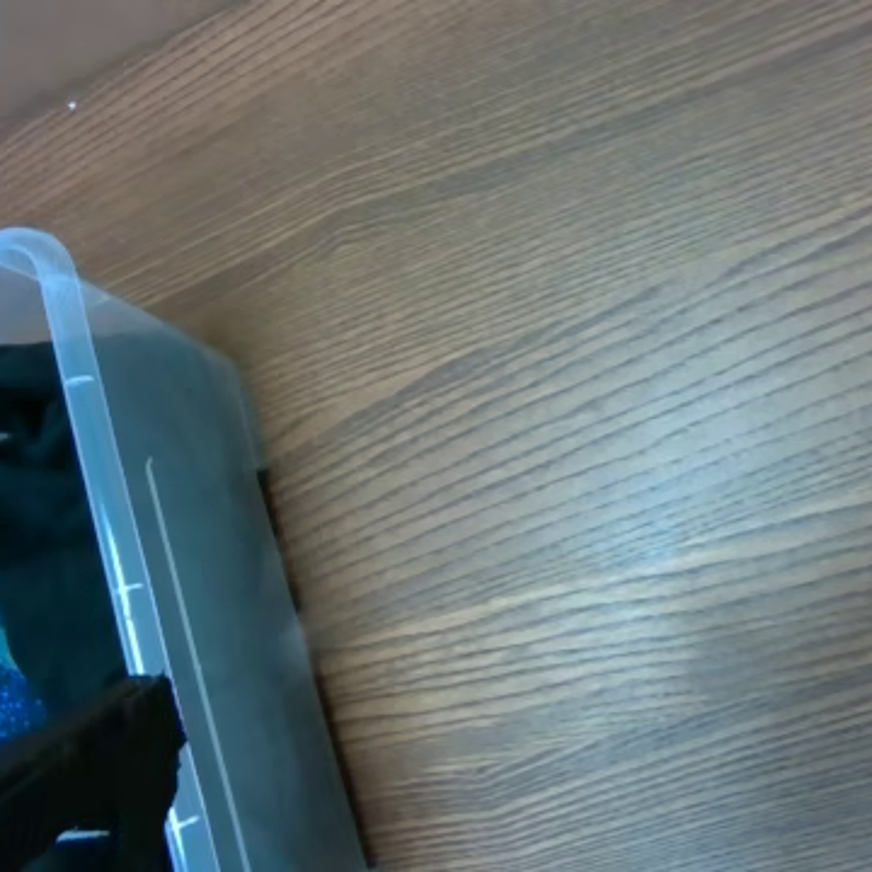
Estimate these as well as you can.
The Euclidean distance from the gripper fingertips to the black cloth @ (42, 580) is 33.7 cm.
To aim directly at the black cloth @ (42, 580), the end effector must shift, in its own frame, down.
